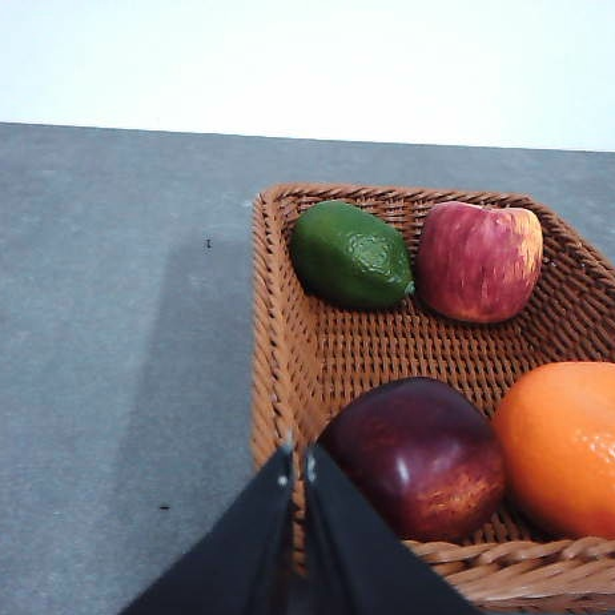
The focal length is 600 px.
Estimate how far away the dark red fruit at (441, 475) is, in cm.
20.3
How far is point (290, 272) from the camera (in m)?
0.361
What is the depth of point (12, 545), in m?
0.237
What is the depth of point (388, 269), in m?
0.348
